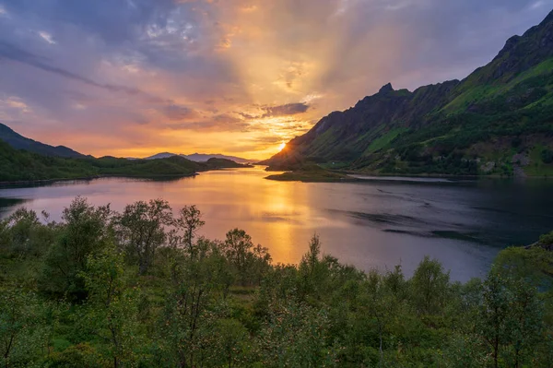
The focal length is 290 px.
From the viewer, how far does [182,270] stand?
707 inches

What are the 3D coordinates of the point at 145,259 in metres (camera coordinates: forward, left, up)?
(58.59, 27.00, -15.54)

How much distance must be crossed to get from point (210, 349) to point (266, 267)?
145ft

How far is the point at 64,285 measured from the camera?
104 ft

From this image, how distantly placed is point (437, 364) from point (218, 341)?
1362cm

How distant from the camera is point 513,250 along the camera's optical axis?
170 feet

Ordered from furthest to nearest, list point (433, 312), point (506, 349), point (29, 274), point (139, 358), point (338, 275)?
point (338, 275)
point (433, 312)
point (29, 274)
point (139, 358)
point (506, 349)

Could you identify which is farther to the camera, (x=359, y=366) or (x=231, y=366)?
(x=359, y=366)

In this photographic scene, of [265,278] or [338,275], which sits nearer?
[265,278]

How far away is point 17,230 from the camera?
199 feet

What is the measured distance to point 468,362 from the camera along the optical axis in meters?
14.0

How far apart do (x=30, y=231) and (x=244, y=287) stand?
47722 millimetres

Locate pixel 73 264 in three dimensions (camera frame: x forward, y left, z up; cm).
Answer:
(3203, 2284, -901)

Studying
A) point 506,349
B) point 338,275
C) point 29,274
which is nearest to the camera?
point 506,349

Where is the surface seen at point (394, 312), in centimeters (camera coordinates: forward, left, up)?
(3155, -1301, -1418)

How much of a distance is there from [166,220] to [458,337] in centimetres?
5332

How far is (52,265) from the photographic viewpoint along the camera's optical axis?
3219 centimetres

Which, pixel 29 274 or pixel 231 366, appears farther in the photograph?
pixel 29 274

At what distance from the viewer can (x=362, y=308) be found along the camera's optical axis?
36000mm

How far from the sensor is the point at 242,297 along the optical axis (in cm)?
4578

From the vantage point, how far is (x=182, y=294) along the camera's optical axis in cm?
1691

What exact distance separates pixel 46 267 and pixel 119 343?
2465cm

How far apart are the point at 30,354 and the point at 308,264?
34727 mm
